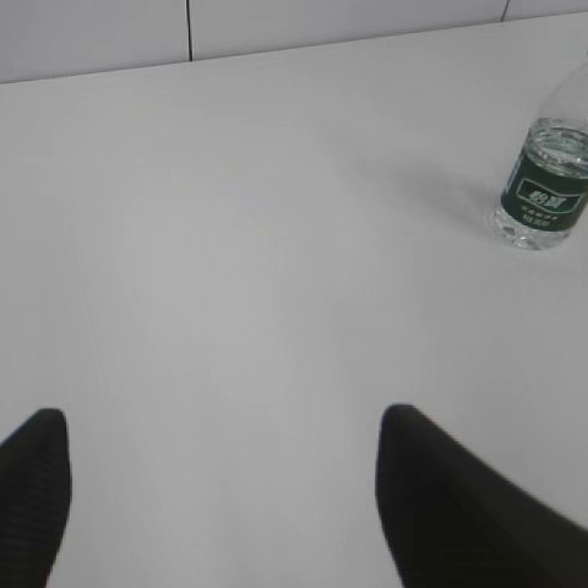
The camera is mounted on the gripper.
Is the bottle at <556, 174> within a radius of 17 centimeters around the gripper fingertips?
no
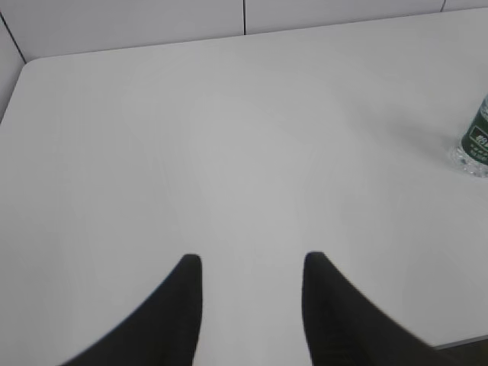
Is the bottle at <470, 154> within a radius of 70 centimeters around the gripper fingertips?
yes
